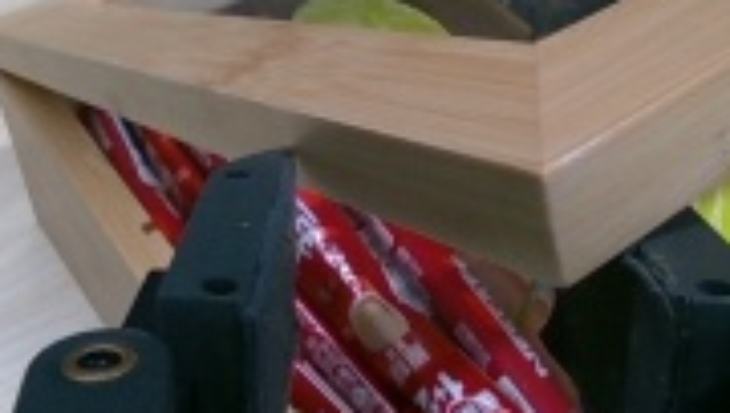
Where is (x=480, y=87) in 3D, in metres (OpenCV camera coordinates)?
(0.013, -0.013, 0.097)

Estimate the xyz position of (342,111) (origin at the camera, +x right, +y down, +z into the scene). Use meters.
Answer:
(-0.003, -0.011, 0.102)

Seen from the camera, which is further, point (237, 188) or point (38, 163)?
point (38, 163)

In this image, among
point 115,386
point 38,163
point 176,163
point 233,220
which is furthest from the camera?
point 38,163

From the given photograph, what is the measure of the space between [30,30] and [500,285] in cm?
14.0

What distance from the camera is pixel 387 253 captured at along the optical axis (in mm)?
228

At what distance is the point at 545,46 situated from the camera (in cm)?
10.5

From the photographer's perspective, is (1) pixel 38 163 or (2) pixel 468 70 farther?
(1) pixel 38 163

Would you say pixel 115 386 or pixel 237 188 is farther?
pixel 237 188

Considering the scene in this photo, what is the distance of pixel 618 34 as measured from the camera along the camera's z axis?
0.102 m

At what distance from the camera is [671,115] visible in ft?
0.281

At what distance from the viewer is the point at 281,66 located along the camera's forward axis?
0.142 metres

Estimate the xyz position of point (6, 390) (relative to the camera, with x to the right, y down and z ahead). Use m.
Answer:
(-0.111, 0.057, 0.271)

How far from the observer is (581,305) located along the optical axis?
0.094 m

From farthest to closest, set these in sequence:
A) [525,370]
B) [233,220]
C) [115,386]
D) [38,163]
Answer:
[38,163] > [525,370] > [233,220] > [115,386]

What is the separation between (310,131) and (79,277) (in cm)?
20.0

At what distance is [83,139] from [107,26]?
0.046m

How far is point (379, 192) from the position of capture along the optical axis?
100 millimetres

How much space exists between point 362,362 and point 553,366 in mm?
48

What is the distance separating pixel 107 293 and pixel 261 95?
0.478ft

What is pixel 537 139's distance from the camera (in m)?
0.083

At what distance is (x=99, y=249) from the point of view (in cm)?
23.7

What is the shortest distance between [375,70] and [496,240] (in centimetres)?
3.9
